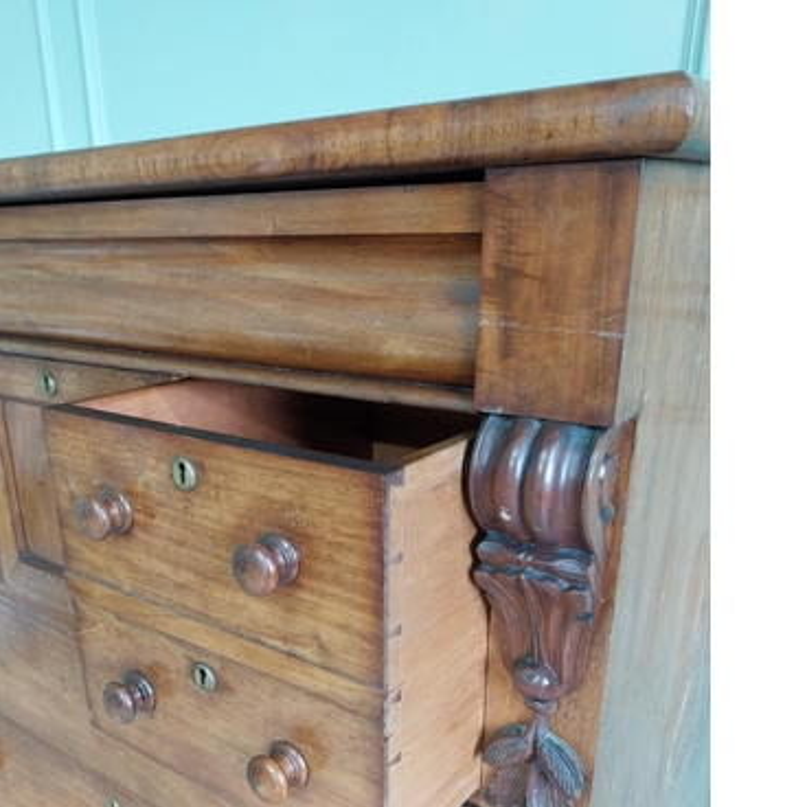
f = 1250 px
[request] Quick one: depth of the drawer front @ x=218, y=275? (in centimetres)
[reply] 107.0
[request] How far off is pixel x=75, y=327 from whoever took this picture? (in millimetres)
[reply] 1229
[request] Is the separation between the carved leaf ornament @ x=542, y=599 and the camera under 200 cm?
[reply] Yes.
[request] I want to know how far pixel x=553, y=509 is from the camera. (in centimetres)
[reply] 90.5
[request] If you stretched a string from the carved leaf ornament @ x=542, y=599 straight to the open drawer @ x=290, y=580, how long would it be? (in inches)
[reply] 7.6
